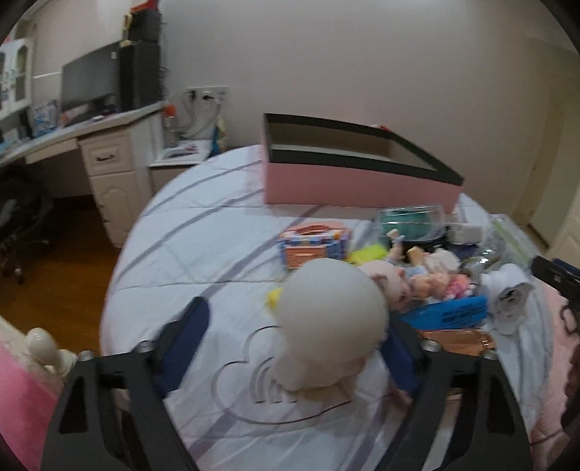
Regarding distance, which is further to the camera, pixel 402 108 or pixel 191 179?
pixel 402 108

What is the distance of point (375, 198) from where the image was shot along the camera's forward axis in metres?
0.26

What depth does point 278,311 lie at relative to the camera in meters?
0.08

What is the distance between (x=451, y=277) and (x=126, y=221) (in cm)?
128.4

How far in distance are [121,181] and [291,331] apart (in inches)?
44.46

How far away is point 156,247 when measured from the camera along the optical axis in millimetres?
164

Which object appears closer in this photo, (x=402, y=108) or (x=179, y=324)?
(x=179, y=324)

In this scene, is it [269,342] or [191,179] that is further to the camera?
[191,179]

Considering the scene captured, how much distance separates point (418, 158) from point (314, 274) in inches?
15.38

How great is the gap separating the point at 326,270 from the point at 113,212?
4.114 feet

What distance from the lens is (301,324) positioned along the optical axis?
7.2 centimetres

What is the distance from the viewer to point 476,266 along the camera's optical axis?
0.564ft

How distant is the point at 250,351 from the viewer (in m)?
0.11

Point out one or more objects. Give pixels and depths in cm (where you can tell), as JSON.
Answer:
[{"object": "blue packet", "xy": [452, 312], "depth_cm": 12.5}, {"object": "striped bedsheet", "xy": [201, 230], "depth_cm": 18.6}, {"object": "monitor", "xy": [89, 84]}, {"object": "colourful small box", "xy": [316, 245], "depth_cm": 15.1}]

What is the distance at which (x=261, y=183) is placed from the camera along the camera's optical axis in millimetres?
272

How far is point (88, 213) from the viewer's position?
4.187 ft

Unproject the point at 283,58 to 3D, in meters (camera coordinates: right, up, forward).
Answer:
(-0.030, 1.025, 1.044)

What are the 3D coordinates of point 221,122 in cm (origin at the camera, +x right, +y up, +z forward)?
(-38.7, 64.6, 115.8)
